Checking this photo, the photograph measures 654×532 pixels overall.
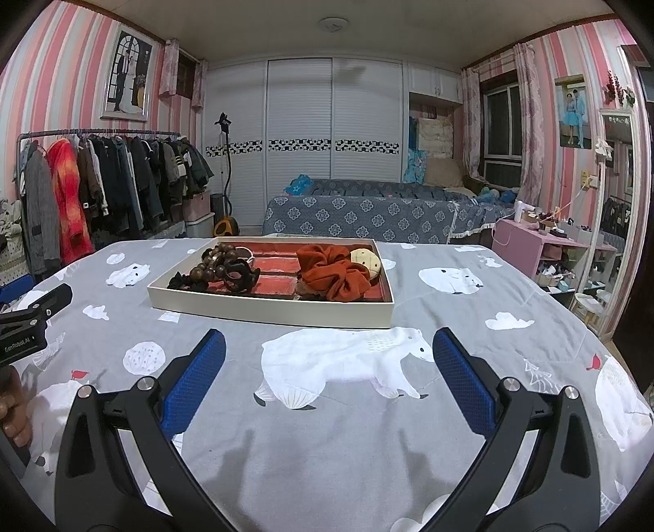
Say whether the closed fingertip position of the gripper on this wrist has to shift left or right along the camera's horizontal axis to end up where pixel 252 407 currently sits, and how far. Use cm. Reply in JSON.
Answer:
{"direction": "left", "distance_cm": 6.1}

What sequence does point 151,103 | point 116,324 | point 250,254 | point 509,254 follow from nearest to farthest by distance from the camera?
point 116,324 < point 250,254 < point 509,254 < point 151,103

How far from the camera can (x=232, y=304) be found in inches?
11.15

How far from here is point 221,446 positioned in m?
0.133

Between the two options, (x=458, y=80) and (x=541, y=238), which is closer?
(x=541, y=238)

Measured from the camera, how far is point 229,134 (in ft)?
10.362

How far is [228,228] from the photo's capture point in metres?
3.083

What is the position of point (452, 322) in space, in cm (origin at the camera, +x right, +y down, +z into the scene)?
(15.4, 7.6, 27.5)

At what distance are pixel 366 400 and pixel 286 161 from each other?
139.71 inches

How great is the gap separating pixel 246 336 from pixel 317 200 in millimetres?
1367

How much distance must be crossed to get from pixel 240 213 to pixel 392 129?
2.523 metres

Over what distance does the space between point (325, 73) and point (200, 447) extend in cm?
386.7

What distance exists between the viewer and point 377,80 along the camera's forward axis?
2860mm

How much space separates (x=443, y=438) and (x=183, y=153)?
277.7cm

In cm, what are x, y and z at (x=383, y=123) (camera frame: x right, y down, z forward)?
(80.0, -192.0, 311.4)

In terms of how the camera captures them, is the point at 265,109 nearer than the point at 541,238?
No

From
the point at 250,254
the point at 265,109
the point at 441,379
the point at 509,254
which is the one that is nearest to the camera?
the point at 441,379

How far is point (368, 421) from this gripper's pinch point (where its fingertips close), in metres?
0.097

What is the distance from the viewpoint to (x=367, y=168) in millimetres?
3367

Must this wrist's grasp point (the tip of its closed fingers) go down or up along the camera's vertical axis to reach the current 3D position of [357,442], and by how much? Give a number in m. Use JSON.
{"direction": "down", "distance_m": 0.093}

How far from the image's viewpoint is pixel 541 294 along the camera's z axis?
0.300 m

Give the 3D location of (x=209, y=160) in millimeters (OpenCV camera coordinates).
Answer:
(-1746, -1494, 3275)

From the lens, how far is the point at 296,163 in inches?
132.05

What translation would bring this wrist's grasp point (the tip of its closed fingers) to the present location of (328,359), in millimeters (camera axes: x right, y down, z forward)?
(1, 60, 104)

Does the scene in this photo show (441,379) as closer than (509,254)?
Yes

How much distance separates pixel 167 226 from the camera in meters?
2.146

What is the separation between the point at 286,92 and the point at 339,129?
945 mm
